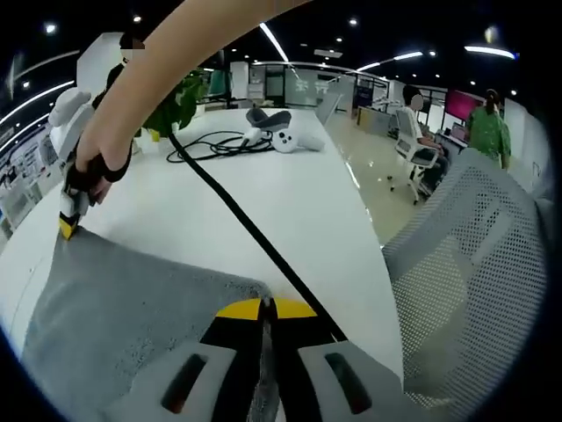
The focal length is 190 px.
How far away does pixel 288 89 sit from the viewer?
513.9 centimetres

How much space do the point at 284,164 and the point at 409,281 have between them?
0.327 meters

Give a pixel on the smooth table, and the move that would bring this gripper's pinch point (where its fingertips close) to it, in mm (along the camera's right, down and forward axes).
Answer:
[290, 189], offset (28, -92, 187)

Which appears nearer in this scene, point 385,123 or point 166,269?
point 166,269

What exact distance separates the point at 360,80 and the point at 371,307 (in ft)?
22.626

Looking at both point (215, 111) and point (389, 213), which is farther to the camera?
point (389, 213)

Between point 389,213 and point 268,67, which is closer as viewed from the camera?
point 389,213

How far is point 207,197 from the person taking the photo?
28.6cm

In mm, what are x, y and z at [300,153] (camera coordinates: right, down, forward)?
(66, -156, 458)

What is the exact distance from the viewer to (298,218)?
0.819 ft

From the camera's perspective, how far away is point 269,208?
0.265m

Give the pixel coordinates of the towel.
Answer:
(123, 308)

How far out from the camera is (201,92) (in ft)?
1.535

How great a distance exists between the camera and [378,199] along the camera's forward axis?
6.229 ft

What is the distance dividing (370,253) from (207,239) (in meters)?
0.196

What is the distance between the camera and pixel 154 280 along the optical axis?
0.146 meters

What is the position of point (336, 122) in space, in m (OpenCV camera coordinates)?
(1.807, -2.673, 4.772)

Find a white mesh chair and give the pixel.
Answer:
[479,255]

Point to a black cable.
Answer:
(237, 211)

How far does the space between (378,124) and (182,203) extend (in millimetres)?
6113

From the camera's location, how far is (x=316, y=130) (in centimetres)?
71.2
